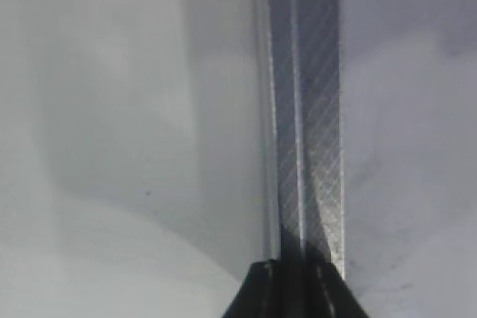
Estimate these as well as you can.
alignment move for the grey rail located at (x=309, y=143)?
Right: 0.1 inches, up: 1.5 inches.
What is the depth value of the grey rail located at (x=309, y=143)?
4.2 inches.
